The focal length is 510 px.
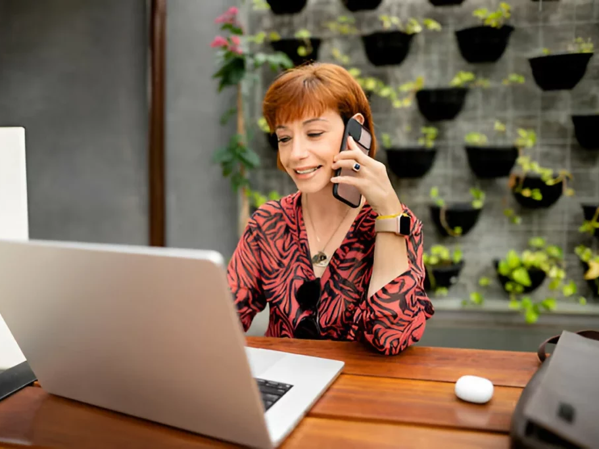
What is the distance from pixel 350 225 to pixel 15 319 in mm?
806

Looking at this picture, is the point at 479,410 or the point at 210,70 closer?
the point at 479,410

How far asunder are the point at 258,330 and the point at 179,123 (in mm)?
1748

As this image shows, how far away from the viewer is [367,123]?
1.32m

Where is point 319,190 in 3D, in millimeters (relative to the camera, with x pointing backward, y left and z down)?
(-1264, -51, -85)

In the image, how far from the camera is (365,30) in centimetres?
259

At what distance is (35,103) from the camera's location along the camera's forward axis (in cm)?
296

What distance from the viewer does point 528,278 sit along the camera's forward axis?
2.42 meters

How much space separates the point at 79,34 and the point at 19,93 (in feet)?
1.69

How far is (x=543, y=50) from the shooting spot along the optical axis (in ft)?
7.95

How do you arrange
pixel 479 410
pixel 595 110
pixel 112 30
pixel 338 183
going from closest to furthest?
pixel 479 410
pixel 338 183
pixel 595 110
pixel 112 30

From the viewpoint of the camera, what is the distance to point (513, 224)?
254cm

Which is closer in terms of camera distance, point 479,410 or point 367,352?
point 479,410

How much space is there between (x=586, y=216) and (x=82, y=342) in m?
2.43

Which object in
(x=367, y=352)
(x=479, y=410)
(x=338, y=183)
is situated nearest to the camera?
(x=479, y=410)

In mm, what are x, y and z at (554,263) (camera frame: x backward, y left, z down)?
(-2491, -1244, 193)

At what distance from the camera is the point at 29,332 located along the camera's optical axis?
663 mm

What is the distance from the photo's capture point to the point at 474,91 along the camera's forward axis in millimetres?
2515

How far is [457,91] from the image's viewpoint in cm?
242

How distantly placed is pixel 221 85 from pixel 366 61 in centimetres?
75

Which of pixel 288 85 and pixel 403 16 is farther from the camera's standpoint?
pixel 403 16

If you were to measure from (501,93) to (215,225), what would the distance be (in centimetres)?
163

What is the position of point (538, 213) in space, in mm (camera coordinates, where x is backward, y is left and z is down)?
(-2511, -1174, -52)
